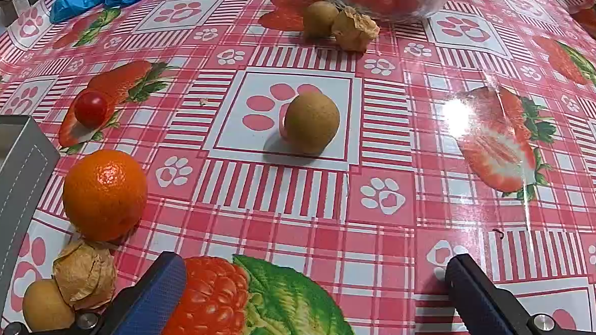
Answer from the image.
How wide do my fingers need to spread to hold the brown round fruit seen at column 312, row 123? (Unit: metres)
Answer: 0.025 m
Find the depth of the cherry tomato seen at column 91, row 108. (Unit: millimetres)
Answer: 150 mm
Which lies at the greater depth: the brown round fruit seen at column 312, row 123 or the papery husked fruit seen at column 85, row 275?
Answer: The brown round fruit
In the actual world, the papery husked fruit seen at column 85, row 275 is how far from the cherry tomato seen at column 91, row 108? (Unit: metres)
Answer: 0.111 m
